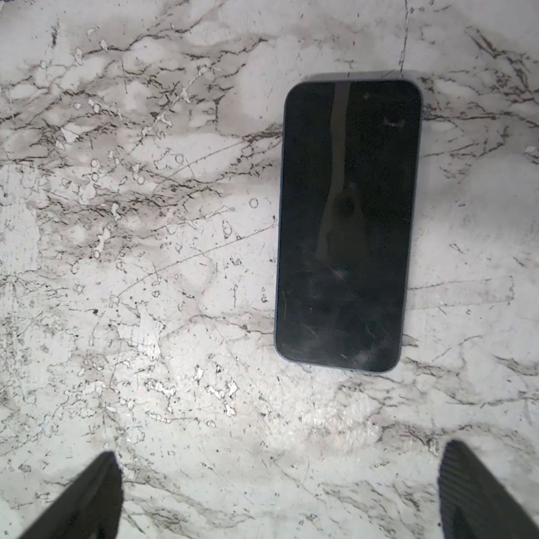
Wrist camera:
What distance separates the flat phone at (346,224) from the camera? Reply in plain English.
0.203 m from the camera.
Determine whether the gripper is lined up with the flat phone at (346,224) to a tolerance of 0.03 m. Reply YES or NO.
NO
